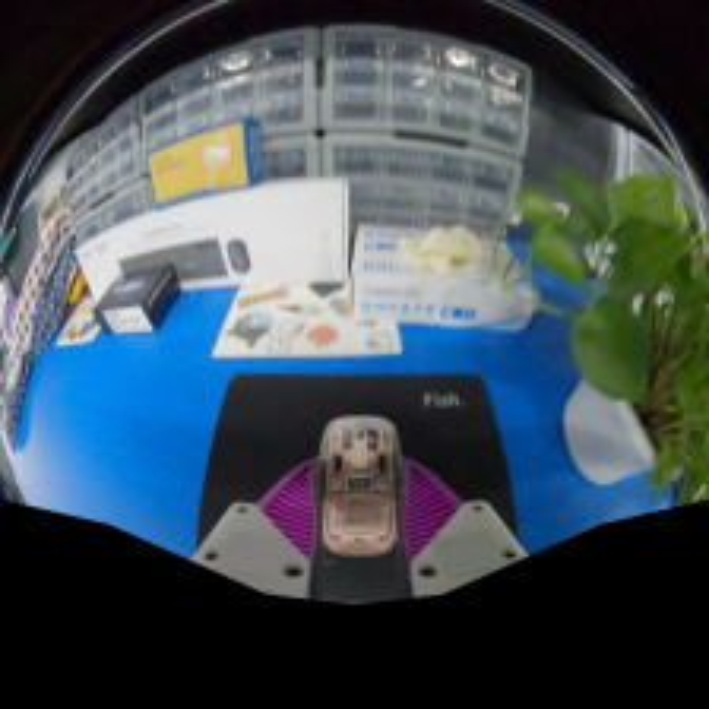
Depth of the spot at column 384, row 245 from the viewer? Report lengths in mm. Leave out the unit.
306
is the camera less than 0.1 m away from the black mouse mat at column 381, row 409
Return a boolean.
false
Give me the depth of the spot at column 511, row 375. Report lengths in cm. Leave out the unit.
27.0
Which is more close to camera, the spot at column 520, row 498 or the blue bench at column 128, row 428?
spot at column 520, row 498
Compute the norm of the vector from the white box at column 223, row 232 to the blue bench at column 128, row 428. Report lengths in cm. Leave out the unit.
26.7
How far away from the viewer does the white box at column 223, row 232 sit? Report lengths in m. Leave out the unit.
0.305
